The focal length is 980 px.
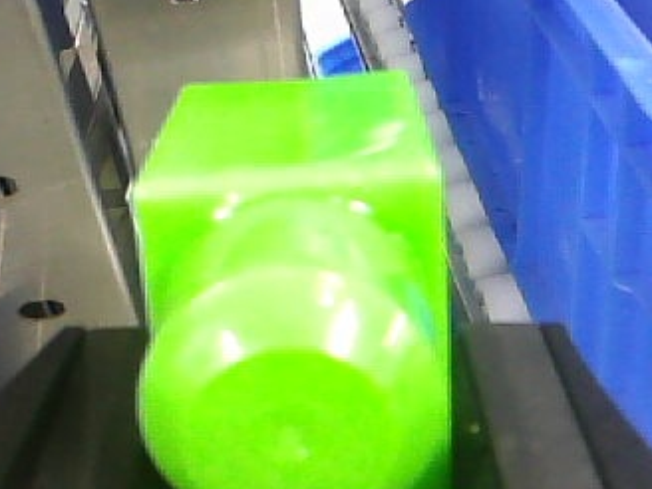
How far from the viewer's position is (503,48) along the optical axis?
15.47 inches

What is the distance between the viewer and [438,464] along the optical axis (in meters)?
0.100

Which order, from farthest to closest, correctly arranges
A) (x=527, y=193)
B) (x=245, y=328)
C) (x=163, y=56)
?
1. (x=527, y=193)
2. (x=163, y=56)
3. (x=245, y=328)

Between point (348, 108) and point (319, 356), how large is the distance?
0.037 m

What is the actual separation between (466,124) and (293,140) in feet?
1.269

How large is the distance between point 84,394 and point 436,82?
1.502 ft

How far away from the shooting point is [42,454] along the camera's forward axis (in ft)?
0.300

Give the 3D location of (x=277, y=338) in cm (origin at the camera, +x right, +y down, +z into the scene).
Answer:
(-0.4, 0.8, 8.6)

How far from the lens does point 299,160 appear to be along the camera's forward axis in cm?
10.1

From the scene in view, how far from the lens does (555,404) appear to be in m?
0.094

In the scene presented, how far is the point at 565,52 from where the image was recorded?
0.310 meters

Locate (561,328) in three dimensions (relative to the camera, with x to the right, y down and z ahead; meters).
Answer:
(0.025, 0.009, 0.108)

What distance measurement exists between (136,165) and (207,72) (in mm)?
42

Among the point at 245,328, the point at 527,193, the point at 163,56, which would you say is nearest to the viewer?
the point at 245,328

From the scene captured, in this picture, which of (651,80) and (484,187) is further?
(484,187)

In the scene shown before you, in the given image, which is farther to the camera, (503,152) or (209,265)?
(503,152)

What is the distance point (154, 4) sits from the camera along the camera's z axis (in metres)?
0.213

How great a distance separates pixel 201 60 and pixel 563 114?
0.495ft

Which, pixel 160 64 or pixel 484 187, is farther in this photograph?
pixel 484 187

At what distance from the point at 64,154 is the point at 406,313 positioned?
0.157 metres

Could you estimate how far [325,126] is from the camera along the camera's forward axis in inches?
4.27

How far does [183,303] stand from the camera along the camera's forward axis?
0.091 meters

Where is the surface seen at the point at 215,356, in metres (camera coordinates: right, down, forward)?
(-0.009, 0.010, 0.086)
